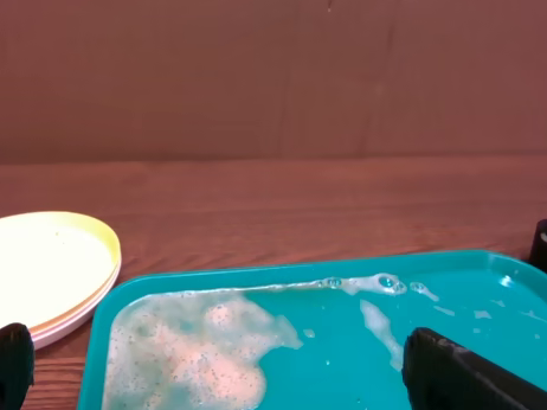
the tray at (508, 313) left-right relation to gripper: right
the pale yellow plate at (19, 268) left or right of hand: left
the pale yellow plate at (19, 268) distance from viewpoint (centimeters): 37.2
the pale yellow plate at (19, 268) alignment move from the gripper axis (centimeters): left by 19.5, then down by 14.4
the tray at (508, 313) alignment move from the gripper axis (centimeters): right by 25.5, then down by 15.9
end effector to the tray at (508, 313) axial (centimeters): 19.1
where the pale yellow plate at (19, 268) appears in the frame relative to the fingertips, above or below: above
